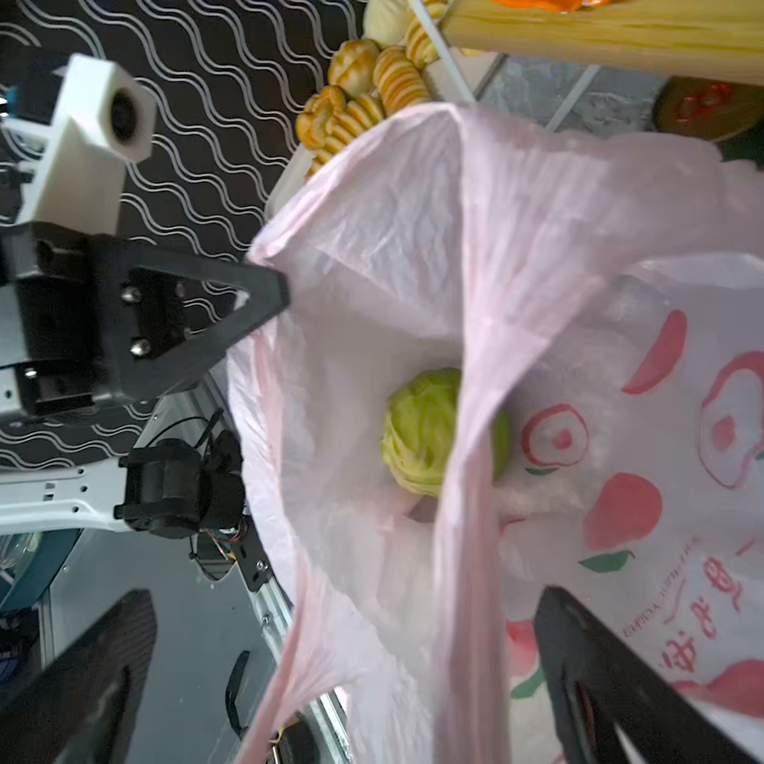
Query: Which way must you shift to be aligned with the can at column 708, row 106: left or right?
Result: right
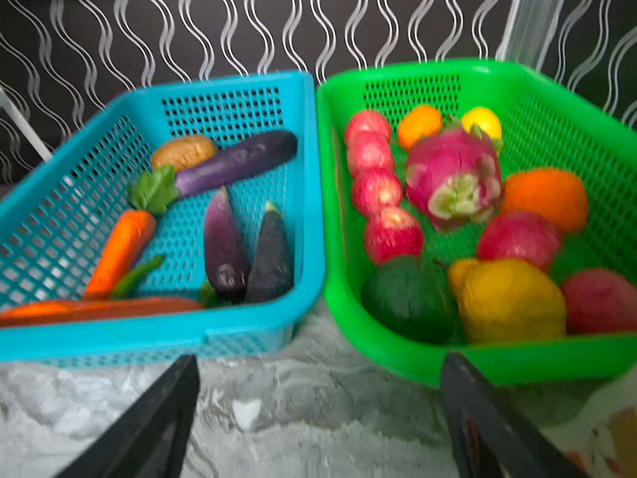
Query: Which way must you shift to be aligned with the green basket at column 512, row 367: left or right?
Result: right
